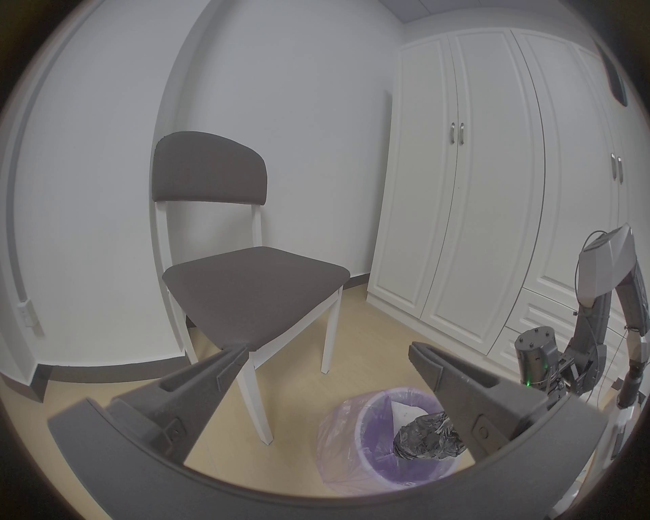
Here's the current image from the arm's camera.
> Guess how far the spot at (183,346) is from the lens.
18.5 in
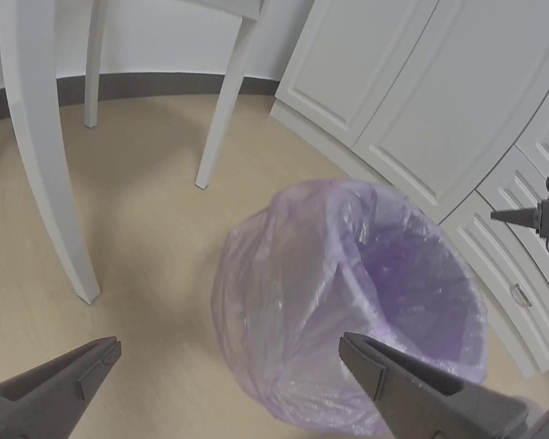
> Guess how far the spot at (194,359) is from the lens.
11.0 in
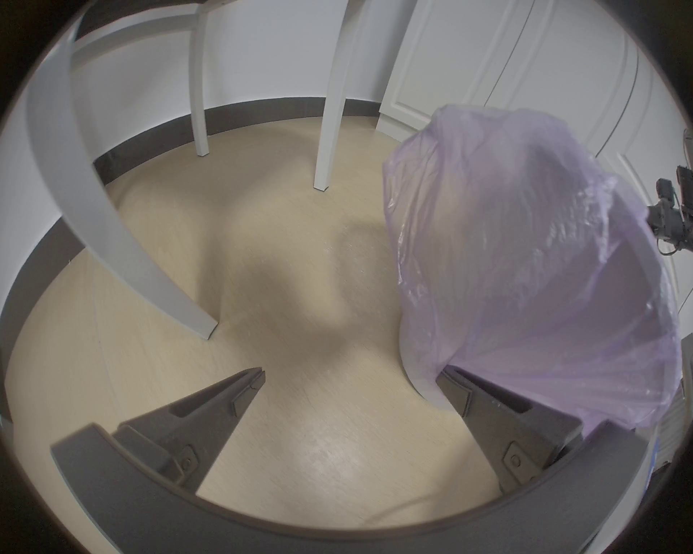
> Guess how far the spot at (300,440) is from the lens.
5.9 in
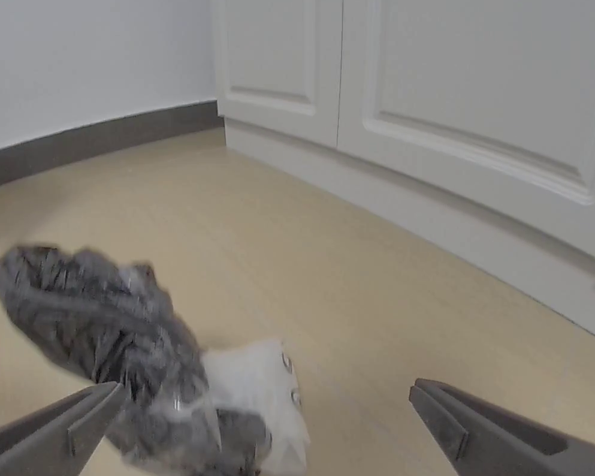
> Guess how far the spot at (177,384) is from the lens.
4.5 in
